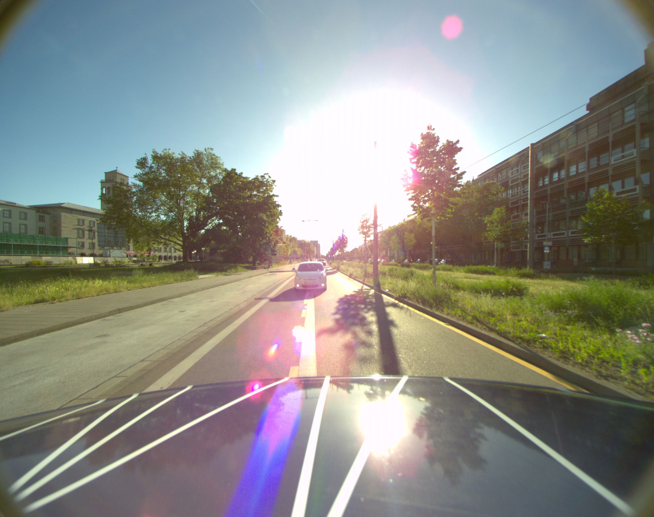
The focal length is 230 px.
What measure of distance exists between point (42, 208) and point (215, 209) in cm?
9238

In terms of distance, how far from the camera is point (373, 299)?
9244 mm

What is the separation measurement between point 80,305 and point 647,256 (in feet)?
153

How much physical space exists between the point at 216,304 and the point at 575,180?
155 ft

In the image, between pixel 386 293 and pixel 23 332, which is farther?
pixel 386 293

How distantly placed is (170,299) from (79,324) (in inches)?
139

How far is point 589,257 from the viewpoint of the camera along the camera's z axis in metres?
31.0

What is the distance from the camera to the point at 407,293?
9123 mm

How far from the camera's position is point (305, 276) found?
11562 millimetres

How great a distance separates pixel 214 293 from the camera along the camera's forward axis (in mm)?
11655

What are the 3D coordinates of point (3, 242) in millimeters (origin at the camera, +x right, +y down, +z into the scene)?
(-78525, -4490, 55518)

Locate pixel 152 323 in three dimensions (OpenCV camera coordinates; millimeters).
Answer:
(-4794, 1688, 6243)

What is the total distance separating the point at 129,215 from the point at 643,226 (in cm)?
6911

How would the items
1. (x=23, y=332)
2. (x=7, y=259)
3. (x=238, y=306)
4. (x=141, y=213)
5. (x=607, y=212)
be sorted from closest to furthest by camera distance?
(x=23, y=332) < (x=238, y=306) < (x=607, y=212) < (x=141, y=213) < (x=7, y=259)

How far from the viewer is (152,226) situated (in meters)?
38.2

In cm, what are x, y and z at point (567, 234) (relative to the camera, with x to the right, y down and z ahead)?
(3401, -383, 3261)

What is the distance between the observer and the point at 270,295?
11.3 m

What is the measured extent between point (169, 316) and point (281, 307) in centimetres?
341

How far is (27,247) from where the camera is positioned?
6036cm

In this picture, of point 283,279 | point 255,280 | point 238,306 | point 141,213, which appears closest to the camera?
point 238,306

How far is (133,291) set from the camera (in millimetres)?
10357

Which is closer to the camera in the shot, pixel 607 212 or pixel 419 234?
pixel 607 212

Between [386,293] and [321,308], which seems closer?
[321,308]
